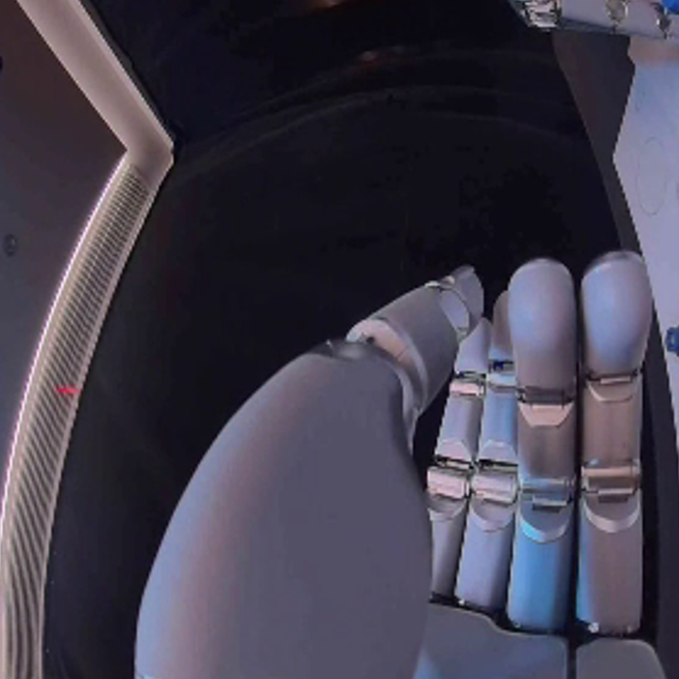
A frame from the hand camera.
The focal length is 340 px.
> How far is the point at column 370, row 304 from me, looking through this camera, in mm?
632 millimetres.
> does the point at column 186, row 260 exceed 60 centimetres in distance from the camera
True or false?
True.
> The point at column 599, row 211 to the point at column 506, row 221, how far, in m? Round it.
0.19 metres.
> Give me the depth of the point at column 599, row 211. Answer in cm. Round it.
50 centimetres.
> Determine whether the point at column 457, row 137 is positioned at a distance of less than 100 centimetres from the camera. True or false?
True.
